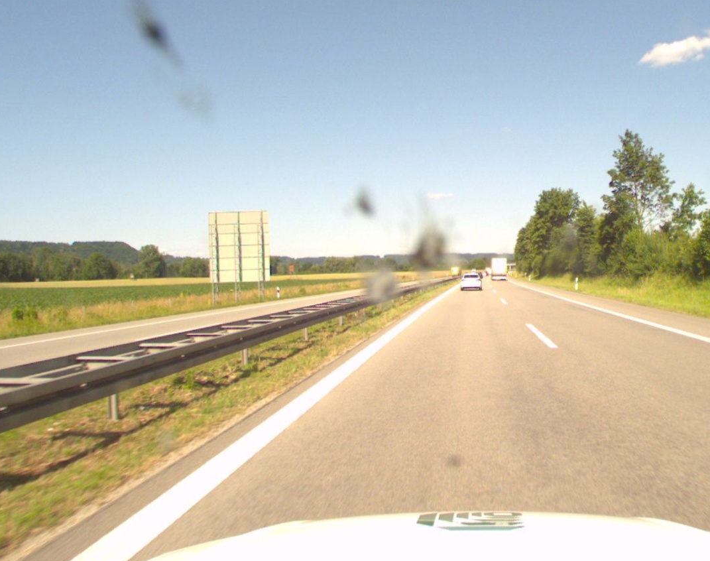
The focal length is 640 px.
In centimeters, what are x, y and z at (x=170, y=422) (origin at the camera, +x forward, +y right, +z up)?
(702, -181, -143)

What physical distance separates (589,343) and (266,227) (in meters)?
44.3

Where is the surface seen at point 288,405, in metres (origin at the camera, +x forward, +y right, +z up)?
(7.73, -0.70, -1.43)

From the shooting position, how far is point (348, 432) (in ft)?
20.5

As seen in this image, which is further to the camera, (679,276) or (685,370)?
(679,276)

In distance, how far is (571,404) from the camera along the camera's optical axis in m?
7.07

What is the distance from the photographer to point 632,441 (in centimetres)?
543

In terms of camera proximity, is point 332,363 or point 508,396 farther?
point 332,363

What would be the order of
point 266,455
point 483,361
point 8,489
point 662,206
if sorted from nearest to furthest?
point 8,489, point 266,455, point 483,361, point 662,206

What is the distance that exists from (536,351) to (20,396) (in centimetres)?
867

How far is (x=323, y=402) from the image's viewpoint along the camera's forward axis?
7.83 metres

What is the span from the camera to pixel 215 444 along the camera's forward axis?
6058 mm

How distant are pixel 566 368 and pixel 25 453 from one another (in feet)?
23.2

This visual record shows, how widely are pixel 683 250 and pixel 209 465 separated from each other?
119ft

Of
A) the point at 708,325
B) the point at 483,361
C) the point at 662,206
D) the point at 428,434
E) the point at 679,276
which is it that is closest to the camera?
the point at 428,434

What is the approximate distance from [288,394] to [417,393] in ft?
5.40

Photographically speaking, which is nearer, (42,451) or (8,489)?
(8,489)

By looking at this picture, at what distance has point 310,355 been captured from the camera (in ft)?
40.3

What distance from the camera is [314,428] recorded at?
6533 millimetres

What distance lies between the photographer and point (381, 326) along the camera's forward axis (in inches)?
724

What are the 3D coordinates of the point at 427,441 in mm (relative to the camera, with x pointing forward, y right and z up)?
(5822, 702, -1435)

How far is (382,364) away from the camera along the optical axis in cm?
1092

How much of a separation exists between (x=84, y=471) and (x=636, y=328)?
47.0 feet
